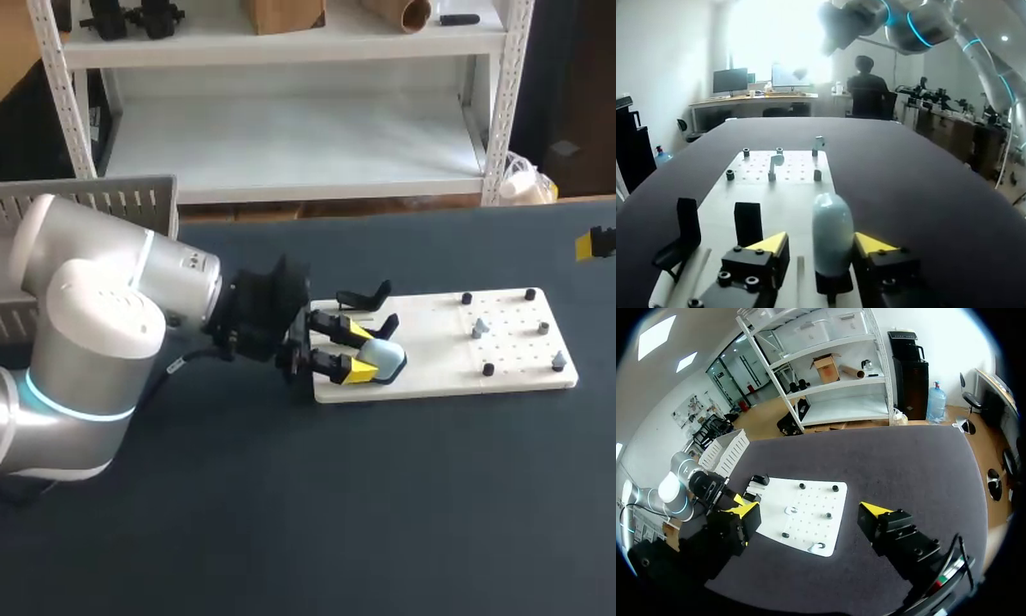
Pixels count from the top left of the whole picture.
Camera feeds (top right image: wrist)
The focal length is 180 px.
The black stands located at x=690, y=223 sit 11.5 centimetres from the camera.
Straight-line distance, the surface at x=820, y=92 to the earbud case located at x=831, y=226: 247.9 centimetres.
The earbud case located at x=831, y=226 is at a depth of 8.8 centimetres.
The estimated depth of the surface at x=776, y=39 from the camera is 222.4 centimetres.
The surface at x=820, y=92 sits 240.3 centimetres from the camera.
The depth at the surface at x=866, y=24 is 29.4 centimetres.
The photo places the surface at x=869, y=125 at a depth of 57.6 centimetres.
From where the picture was taken, the surface at x=965, y=174 is about 28.2 centimetres away.
